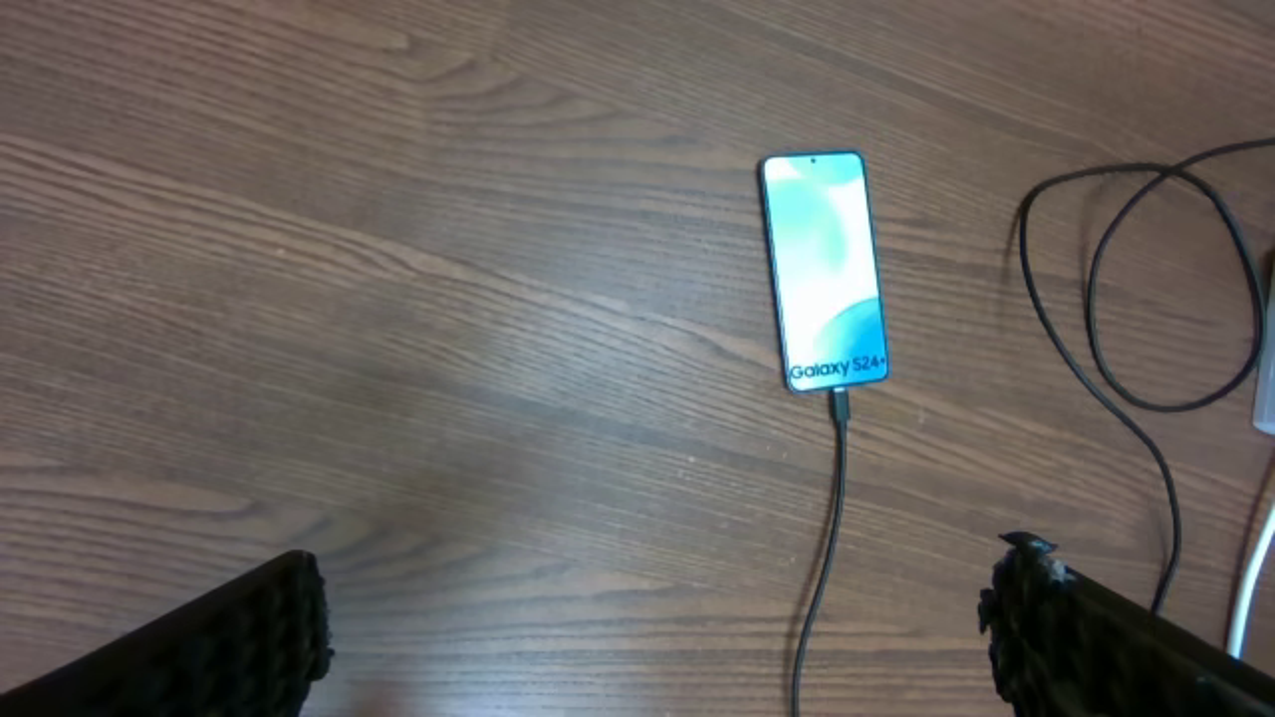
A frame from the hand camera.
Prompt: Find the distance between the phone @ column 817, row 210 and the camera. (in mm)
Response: 429 mm

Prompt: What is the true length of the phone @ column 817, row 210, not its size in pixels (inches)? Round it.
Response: 6 in

